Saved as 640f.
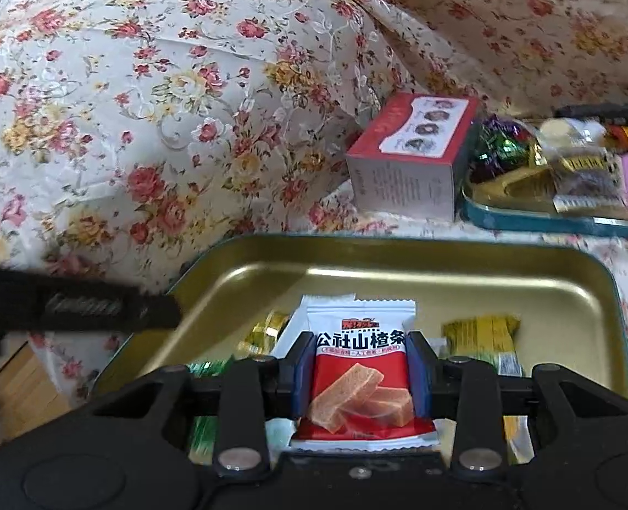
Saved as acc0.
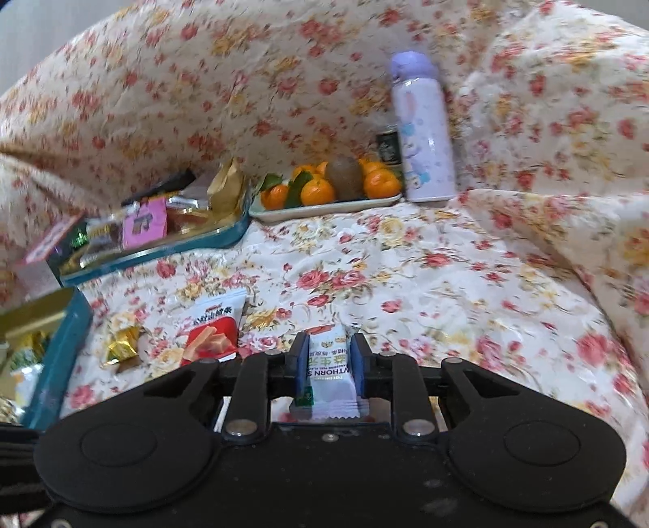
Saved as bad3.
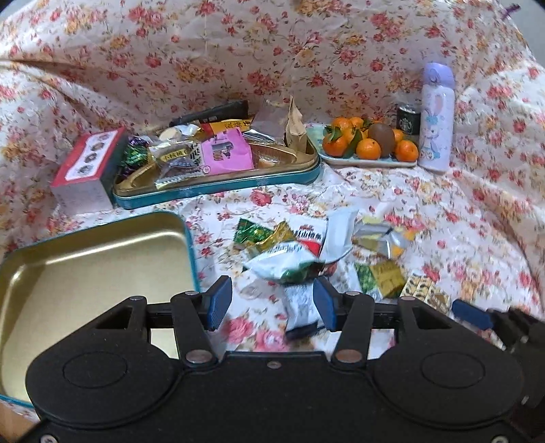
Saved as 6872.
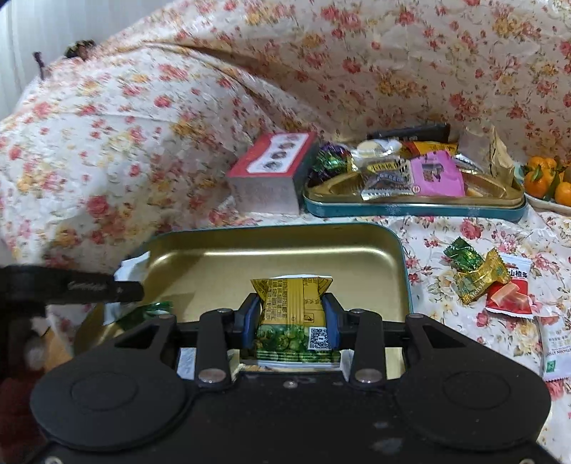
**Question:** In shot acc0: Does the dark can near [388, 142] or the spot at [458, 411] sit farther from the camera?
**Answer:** That would be the dark can near [388, 142].

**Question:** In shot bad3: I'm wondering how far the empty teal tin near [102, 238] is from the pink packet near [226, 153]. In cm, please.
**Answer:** It's about 19.9 cm.

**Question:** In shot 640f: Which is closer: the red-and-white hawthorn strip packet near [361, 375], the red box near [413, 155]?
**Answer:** That's the red-and-white hawthorn strip packet.

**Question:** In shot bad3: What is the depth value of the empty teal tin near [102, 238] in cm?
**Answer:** Close to 25.6 cm.

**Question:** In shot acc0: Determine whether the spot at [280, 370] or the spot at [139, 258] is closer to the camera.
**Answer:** The closer one is the spot at [280, 370].

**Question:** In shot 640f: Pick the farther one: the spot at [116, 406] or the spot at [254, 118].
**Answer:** The spot at [254, 118] is more distant.

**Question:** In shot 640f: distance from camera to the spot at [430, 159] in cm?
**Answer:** The spot at [430, 159] sits about 32.2 cm away.

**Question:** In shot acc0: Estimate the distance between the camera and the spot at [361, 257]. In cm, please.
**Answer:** 26.9 cm, roughly.

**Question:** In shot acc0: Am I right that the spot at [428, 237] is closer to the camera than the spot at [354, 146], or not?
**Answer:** yep

